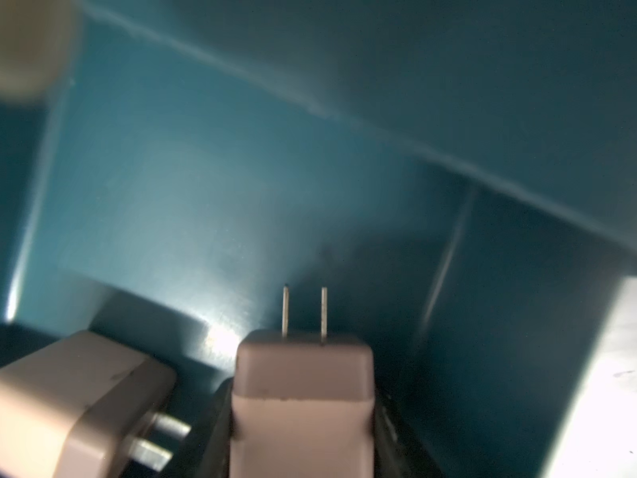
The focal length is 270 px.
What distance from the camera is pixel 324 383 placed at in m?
0.077

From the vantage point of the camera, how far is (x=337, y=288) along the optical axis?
0.366 feet

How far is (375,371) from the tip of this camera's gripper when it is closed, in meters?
0.035

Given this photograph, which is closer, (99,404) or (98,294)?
(99,404)

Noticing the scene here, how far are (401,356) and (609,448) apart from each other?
0.735ft

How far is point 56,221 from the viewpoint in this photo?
0.103 metres

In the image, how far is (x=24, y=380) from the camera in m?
0.081

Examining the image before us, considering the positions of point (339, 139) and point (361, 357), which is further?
point (339, 139)

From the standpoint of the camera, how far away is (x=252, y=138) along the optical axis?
101 millimetres

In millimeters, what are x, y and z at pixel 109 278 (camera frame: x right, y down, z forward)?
(-87, 15, 106)

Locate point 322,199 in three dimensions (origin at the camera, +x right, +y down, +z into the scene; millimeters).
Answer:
(1, -14, 107)

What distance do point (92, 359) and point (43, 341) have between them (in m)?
0.034

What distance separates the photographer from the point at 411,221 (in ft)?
0.365

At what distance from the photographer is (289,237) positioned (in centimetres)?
10.8

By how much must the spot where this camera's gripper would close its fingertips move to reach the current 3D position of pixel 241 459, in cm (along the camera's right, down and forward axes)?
(-1.7, 0.7, -2.1)

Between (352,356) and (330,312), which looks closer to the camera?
(352,356)

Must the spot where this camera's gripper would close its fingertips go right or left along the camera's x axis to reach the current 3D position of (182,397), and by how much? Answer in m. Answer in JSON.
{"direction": "left", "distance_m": 0.054}

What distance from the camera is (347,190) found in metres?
0.107

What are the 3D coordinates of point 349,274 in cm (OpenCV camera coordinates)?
(1.2, 1.4, 11.1)

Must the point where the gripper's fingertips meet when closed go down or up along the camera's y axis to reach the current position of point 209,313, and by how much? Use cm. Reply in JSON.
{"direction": "up", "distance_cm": 2.2}

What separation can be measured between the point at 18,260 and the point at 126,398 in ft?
0.239

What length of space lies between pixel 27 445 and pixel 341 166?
0.130 m

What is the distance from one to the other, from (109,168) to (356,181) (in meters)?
0.098

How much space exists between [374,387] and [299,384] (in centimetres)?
2.4

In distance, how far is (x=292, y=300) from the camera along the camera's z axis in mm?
111
